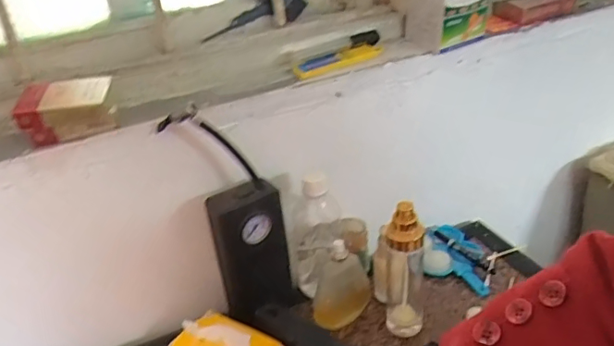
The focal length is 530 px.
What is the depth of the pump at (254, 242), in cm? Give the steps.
Edges: (220, 192), (251, 320)
Real span parallel to the image plane ≈ 16.4 cm
Span in pixels = √((251 - 220)² + (320 - 192)²) = 132 px
Depth = focal length · real span / span in pixels = 530 · 16.4 / 132 = 65.8 cm
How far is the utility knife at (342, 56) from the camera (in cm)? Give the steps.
Edges: (292, 69), (378, 40)
Real span parallel to the image plane ≈ 11.7 cm
Span in pixels = √((378 - 292)² + (69 - 40)²) = 91 px
Depth = focal length · real span / span in pixels = 530 · 11.7 / 91 = 68.1 cm
